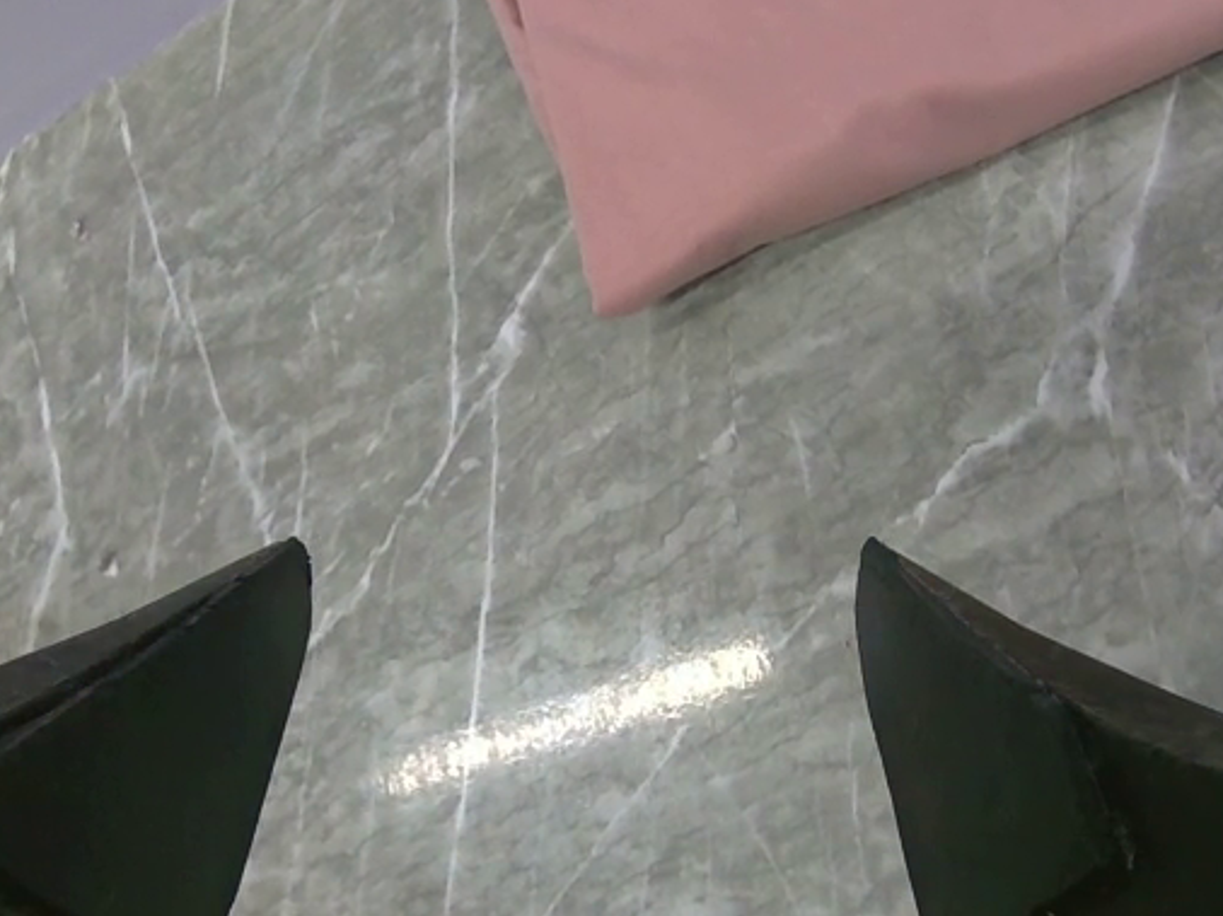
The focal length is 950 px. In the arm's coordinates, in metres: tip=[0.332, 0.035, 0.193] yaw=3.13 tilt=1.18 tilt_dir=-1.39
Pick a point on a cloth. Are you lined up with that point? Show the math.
Cloth: at (750, 56)
Going straight down, the gripper lands at: (838, 642)
Error right in the image ≈ -0.010 m
Error up in the image ≈ 0.200 m
Image right, in the arm's axes = (cos(yaw), sin(yaw)) = (cos(3.13), sin(3.13)) = (-1.000, 0.012)
Image up, in the arm's axes = (-sin(yaw), cos(yaw)) = (-0.012, -1.000)
Move = error right × image right + error up × image up = -0.010 × (-1.000, 0.012) + 0.200 × (-0.012, -1.000) = (0.008, -0.200) m
Goal = tip + move = (0.332, 0.035) + (0.008, -0.200) = (0.340, -0.165) m
Length of the move = √(0.008² + (-0.200)²) = 0.200 m
Lined up (within 0.02 m)? 0.200 ≥ 0.02, so no
